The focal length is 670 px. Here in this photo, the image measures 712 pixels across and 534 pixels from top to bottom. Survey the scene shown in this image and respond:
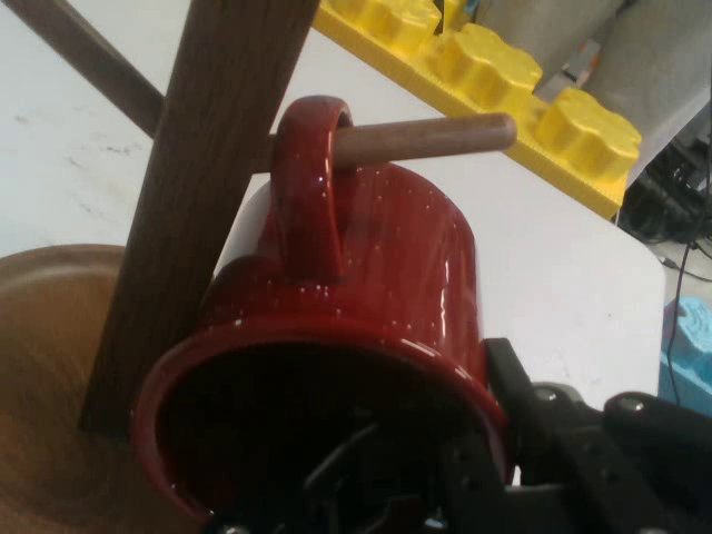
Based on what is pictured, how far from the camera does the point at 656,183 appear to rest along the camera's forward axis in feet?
5.99

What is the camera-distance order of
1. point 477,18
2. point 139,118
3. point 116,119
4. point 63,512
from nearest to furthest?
1. point 139,118
2. point 63,512
3. point 116,119
4. point 477,18

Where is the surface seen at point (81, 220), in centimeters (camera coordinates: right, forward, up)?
(-12.5, 30.7, 2.0)

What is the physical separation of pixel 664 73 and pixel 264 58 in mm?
903

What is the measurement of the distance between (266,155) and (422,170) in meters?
0.33

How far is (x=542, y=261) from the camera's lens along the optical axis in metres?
0.46

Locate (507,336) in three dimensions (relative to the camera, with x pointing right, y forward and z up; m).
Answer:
(0.086, 0.384, -0.041)

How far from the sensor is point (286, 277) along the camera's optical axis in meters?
0.15

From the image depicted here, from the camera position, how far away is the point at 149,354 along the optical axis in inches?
7.67

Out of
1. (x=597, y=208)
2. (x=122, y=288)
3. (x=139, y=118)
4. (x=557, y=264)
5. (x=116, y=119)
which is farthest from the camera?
(x=597, y=208)

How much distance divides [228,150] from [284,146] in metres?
0.01

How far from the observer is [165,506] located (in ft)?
0.71

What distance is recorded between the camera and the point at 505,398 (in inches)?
5.86

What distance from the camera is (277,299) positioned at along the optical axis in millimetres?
140

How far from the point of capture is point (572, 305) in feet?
1.43

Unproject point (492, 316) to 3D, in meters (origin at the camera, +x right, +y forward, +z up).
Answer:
(0.078, 0.391, -0.030)

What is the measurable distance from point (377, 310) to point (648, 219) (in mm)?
1886

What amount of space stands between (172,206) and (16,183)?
18.5 centimetres

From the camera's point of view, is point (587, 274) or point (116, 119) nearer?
point (116, 119)

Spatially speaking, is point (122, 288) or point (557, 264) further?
point (557, 264)

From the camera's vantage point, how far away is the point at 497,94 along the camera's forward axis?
818mm

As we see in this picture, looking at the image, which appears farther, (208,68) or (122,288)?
(122,288)

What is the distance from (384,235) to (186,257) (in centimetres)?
5.0
